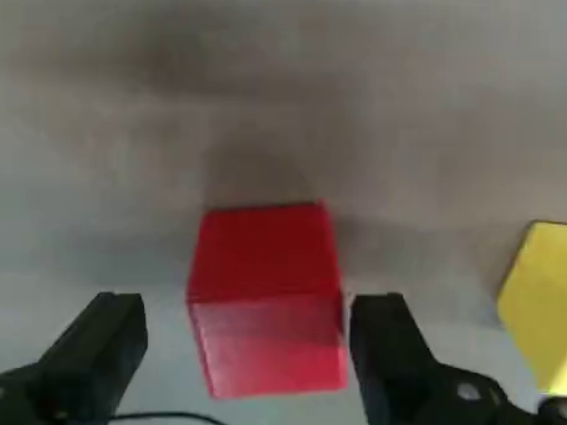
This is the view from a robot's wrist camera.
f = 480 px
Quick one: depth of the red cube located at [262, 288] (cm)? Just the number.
14.3
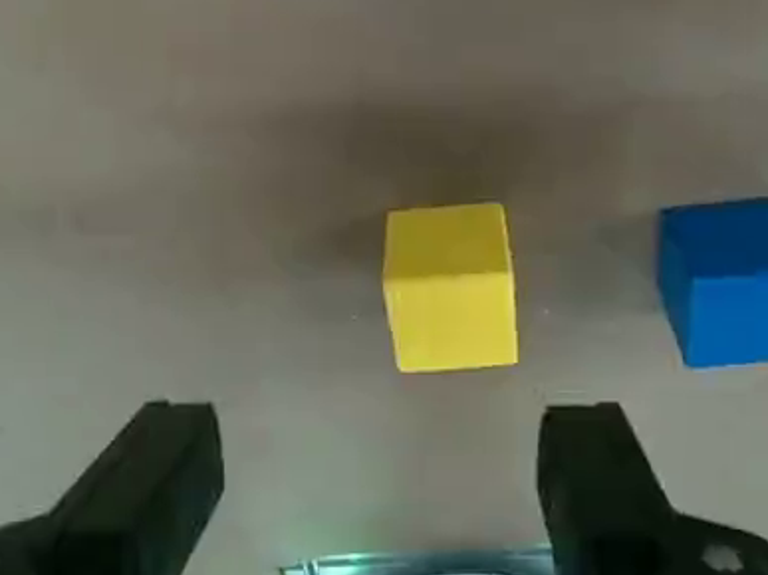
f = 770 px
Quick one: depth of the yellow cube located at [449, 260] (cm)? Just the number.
29.5
